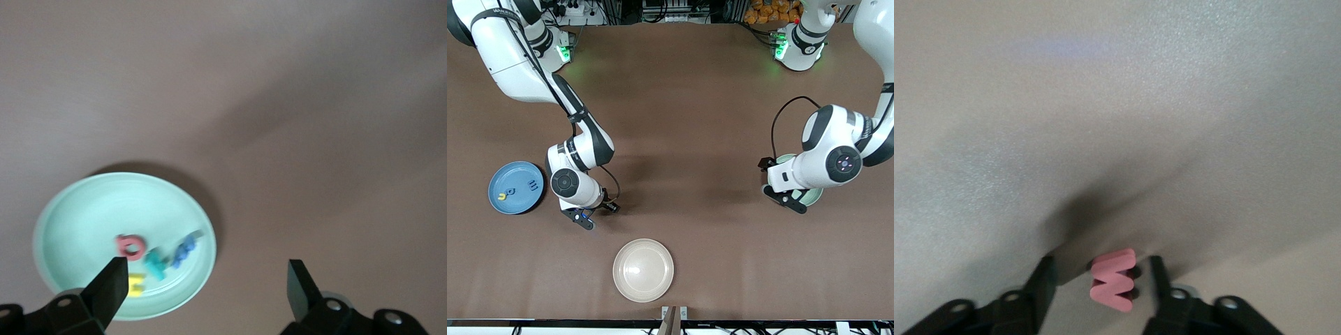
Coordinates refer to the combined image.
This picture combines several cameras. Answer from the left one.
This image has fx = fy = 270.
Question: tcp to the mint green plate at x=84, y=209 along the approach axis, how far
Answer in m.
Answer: About 0.148 meters, forward only.

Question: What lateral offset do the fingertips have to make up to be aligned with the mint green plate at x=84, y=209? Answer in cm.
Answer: 15.4 centimeters left, more or less.

